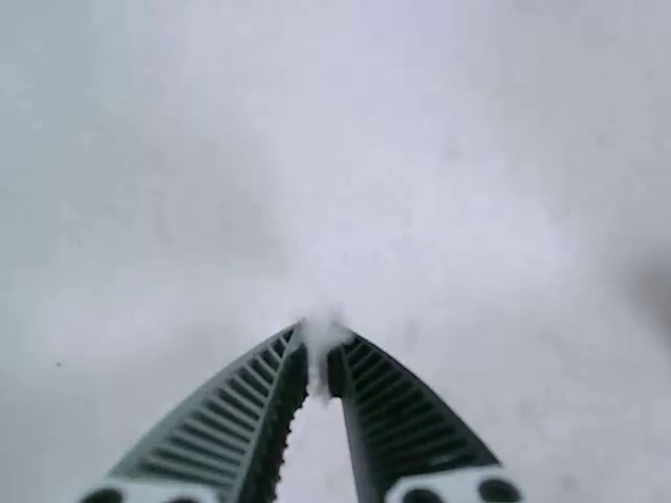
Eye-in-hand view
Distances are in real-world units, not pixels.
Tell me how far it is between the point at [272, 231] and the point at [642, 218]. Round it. Roughly 11 cm
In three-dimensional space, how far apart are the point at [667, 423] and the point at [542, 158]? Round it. Roughly 10 cm
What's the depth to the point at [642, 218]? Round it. Roughly 14 cm
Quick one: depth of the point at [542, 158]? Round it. Roughly 14 cm
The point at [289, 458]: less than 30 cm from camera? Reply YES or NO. YES
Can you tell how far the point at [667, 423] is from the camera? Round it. Roughly 16 cm
